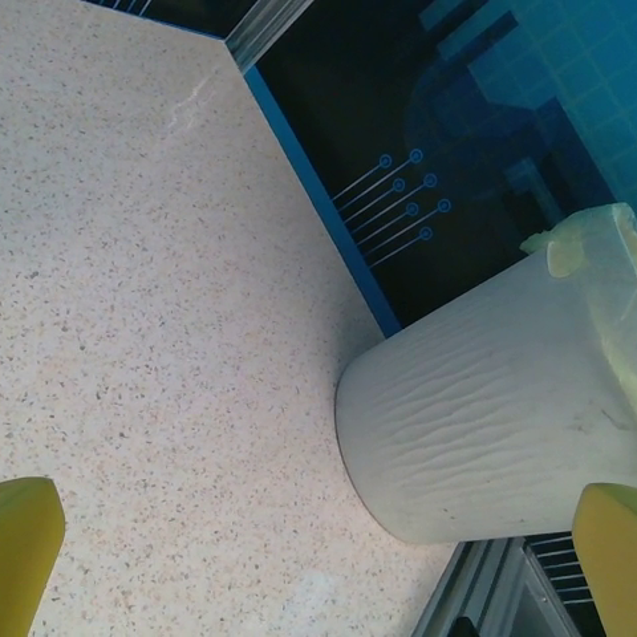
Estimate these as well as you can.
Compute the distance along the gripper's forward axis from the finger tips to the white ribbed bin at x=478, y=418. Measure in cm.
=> Around 26.8 cm
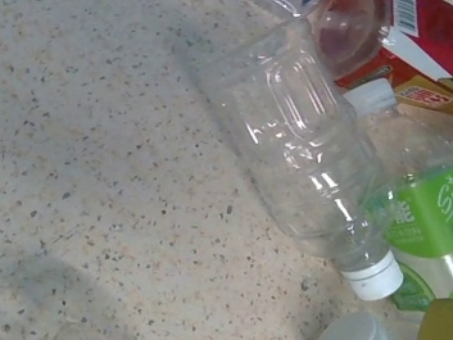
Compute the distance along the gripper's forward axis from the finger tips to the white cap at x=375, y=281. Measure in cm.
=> Around 14.2 cm
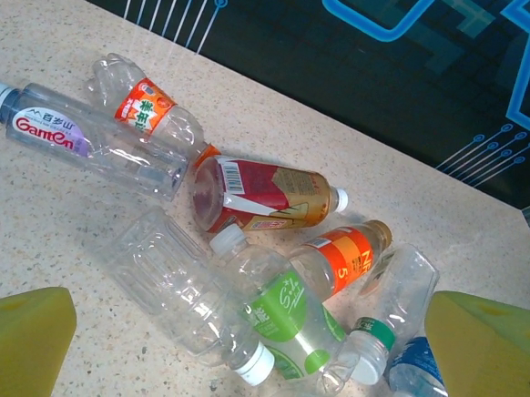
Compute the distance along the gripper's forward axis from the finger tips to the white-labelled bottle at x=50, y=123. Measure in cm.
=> Around 21.1 cm
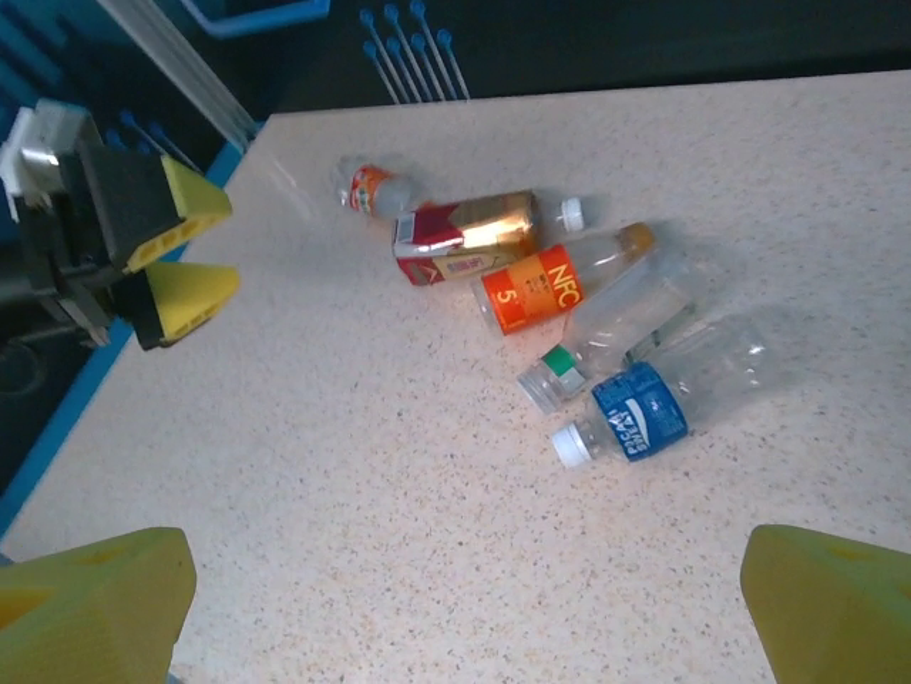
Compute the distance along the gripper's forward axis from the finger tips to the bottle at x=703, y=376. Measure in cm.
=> Around 28.1 cm
